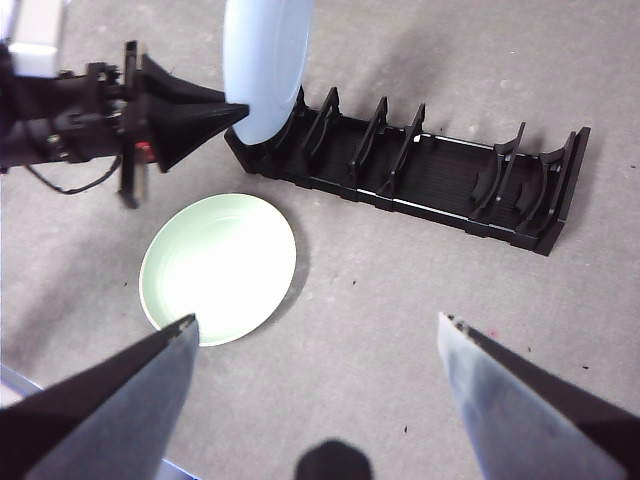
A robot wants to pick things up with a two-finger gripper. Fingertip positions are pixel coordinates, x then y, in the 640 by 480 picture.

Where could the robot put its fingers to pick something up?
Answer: [[219, 191], [222, 230]]

